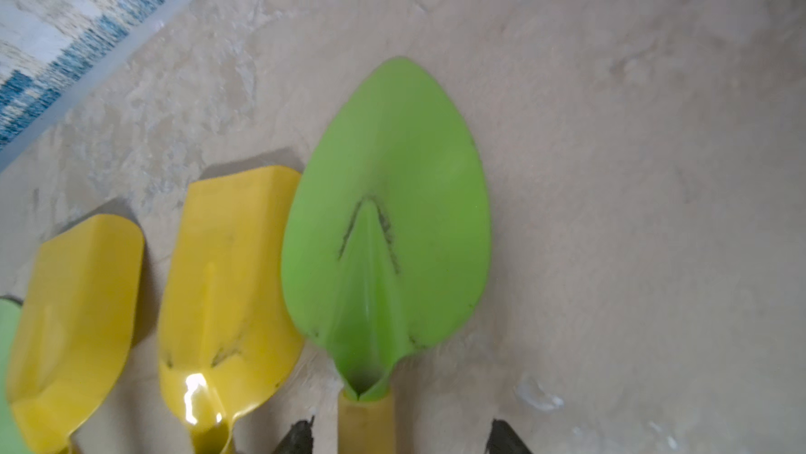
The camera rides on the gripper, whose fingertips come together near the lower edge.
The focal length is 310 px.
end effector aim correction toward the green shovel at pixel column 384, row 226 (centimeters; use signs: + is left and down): 0.6, -5.8
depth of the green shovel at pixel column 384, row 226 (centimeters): 9.1
